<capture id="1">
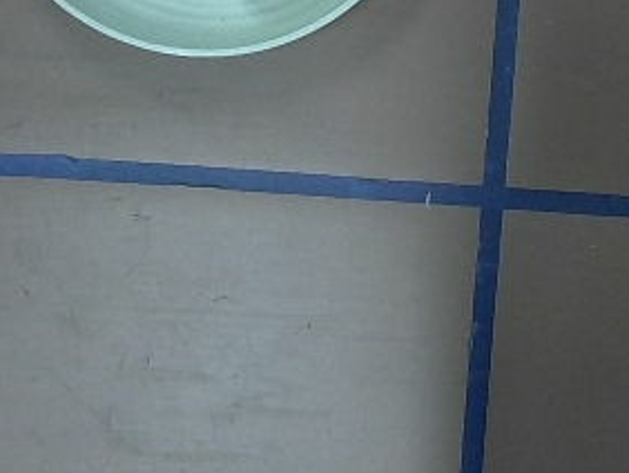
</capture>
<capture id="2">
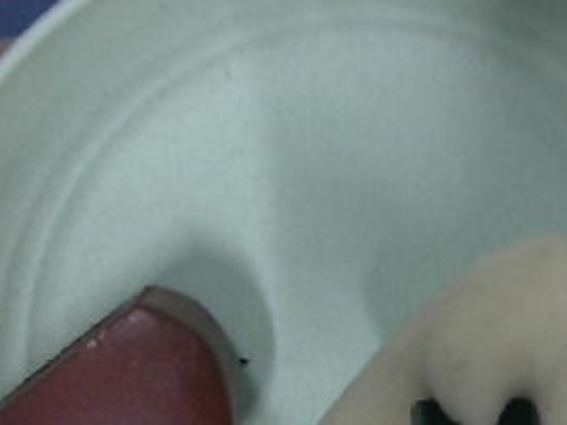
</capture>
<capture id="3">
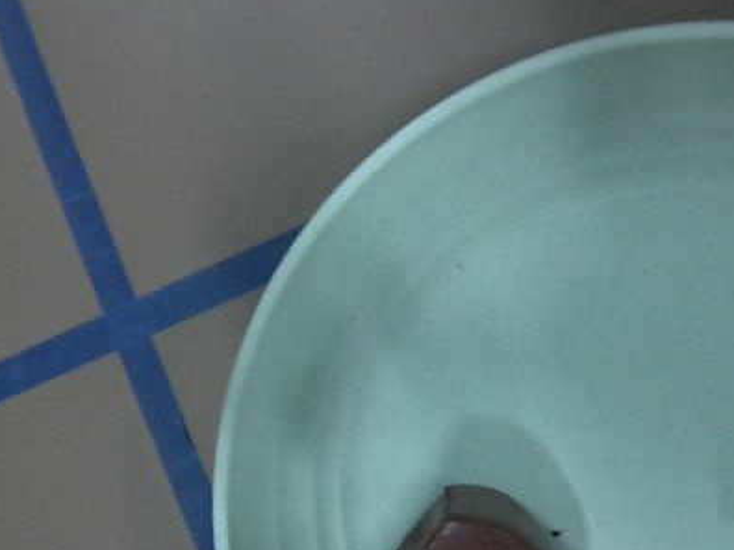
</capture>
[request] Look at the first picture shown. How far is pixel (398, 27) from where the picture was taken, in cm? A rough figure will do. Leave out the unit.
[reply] 45
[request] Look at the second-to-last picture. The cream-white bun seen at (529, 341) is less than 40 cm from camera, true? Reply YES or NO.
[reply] YES
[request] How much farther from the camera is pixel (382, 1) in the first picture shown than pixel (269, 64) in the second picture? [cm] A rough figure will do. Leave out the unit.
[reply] 22
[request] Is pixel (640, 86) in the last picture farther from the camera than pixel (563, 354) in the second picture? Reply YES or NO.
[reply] NO
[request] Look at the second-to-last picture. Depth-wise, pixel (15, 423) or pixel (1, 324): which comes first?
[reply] pixel (15, 423)
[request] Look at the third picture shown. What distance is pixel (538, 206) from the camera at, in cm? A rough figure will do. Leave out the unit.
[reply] 19
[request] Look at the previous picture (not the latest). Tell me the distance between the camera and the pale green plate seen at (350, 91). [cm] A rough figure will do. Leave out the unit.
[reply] 22
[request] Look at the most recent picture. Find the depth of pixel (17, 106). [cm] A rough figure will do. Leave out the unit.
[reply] 22
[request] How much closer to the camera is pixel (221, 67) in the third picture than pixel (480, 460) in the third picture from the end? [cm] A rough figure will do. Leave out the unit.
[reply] 26
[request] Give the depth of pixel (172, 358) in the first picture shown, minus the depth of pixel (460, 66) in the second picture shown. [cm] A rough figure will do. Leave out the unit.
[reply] 26
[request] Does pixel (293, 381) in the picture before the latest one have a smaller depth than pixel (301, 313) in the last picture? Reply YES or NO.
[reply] NO
